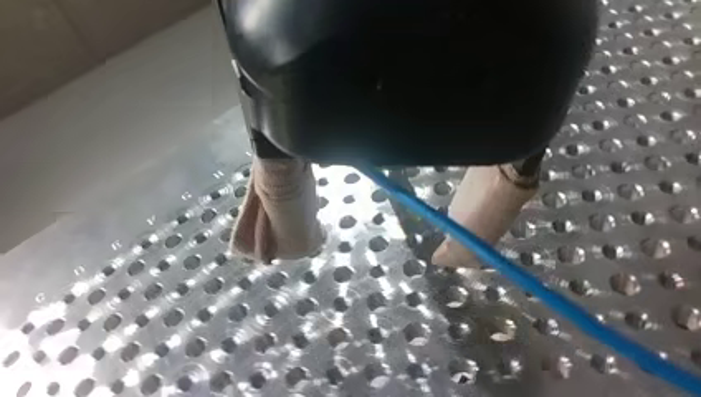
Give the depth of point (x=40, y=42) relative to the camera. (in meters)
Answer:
2.0 m
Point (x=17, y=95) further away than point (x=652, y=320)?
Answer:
yes
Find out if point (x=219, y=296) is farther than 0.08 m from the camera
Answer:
yes
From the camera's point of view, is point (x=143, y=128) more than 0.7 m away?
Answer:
yes
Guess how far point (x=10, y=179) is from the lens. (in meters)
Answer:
1.6 m
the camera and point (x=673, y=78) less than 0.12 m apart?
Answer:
no
